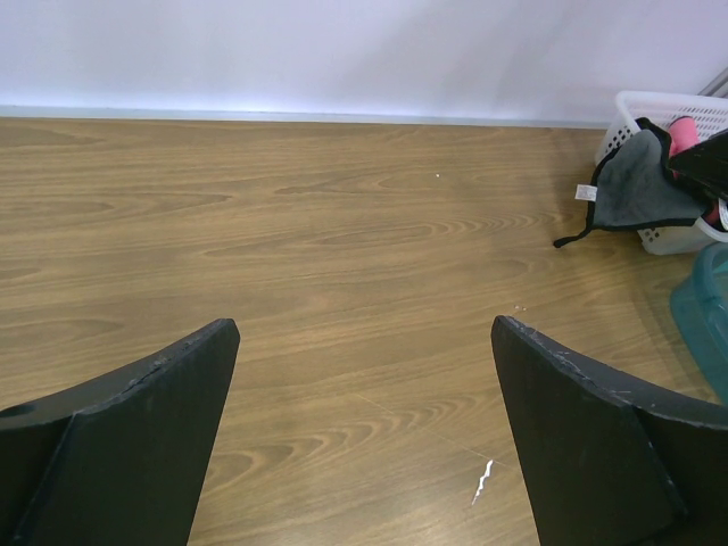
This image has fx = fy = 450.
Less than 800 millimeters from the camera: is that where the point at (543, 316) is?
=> Yes.
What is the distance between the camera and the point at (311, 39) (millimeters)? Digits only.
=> 526
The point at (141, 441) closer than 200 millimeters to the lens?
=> Yes.
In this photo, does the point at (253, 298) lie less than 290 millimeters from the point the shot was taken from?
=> No.
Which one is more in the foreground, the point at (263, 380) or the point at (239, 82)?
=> point at (263, 380)
